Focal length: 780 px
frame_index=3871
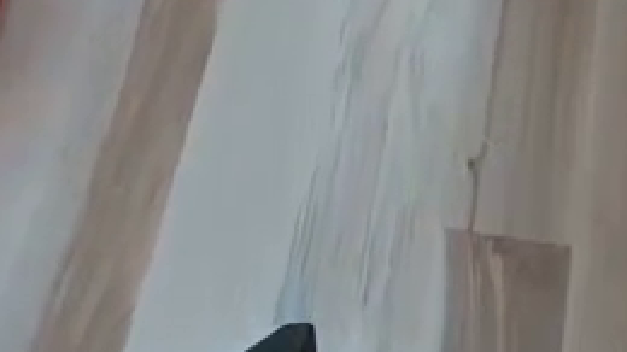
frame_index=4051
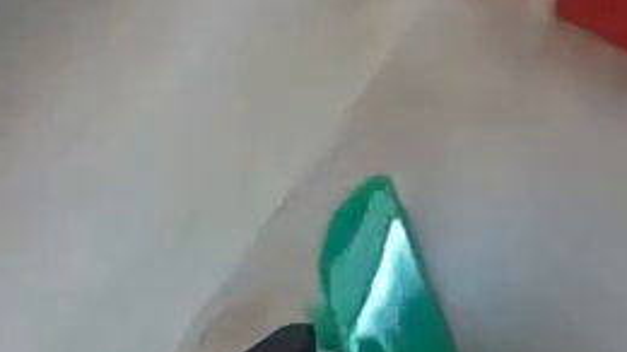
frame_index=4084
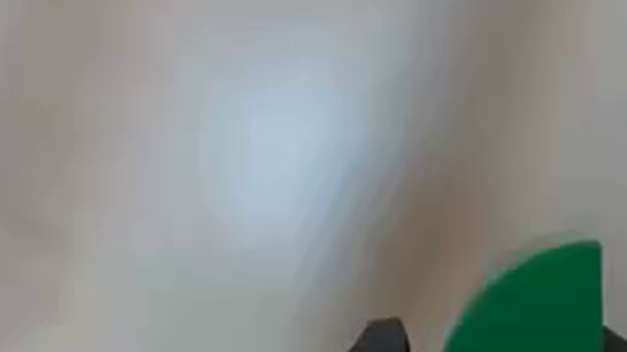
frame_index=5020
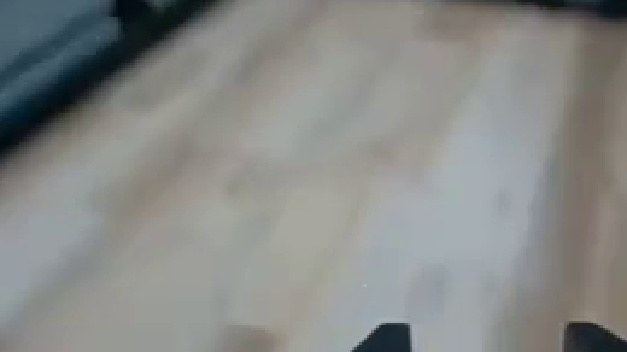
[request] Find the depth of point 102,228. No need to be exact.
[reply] 18 inches
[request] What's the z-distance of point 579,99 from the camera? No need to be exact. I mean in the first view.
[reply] 10 inches
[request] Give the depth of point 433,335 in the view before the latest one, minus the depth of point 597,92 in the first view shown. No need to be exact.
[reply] -3 inches
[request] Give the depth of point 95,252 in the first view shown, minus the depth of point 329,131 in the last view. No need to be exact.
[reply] -11 inches
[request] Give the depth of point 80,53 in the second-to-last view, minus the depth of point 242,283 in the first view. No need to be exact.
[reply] -2 inches
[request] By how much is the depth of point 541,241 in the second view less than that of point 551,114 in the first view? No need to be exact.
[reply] 3 inches
